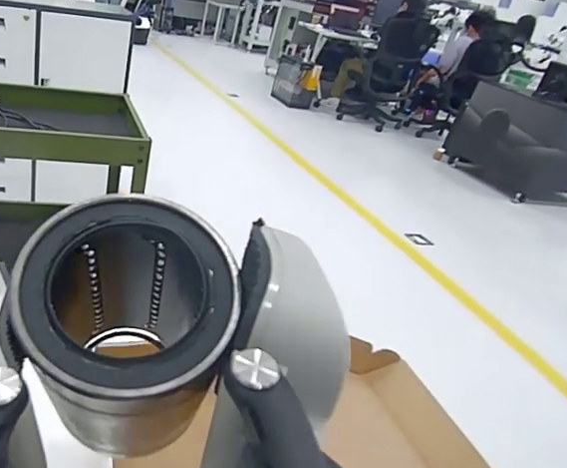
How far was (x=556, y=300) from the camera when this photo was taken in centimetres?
249.4

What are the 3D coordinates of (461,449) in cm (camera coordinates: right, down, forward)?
(21.7, 26.6, 64.2)

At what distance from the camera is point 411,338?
74.69 inches

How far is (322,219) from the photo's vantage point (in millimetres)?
2602

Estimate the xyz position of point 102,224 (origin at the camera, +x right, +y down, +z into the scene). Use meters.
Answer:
(-0.043, -0.003, 0.109)

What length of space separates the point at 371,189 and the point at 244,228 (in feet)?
3.696

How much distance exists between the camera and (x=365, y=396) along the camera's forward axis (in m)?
0.686

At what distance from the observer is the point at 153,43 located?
537.1 centimetres

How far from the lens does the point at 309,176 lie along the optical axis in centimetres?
308.3

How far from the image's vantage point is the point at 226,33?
6141 millimetres

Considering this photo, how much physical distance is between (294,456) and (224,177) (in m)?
2.727

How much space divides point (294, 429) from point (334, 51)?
16.153 ft

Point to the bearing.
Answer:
(123, 332)

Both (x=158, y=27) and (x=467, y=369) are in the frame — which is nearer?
(x=467, y=369)

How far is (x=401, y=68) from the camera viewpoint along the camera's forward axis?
4.555m

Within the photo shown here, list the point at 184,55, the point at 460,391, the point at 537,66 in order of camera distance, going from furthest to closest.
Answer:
the point at 184,55 → the point at 537,66 → the point at 460,391

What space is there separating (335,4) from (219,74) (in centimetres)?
122.7

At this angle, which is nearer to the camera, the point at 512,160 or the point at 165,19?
the point at 512,160
